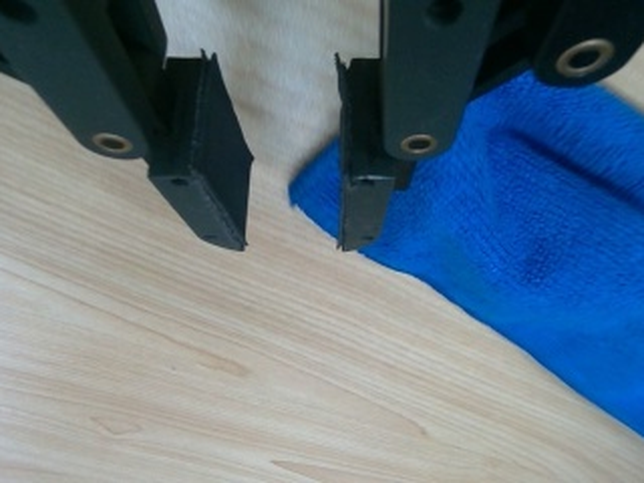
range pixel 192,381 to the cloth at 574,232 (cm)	15
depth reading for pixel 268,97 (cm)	12
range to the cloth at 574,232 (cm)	11
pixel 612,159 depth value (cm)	11
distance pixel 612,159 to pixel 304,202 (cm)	8
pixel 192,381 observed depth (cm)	18
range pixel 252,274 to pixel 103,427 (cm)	11
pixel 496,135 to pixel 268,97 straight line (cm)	6
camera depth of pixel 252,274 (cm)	15
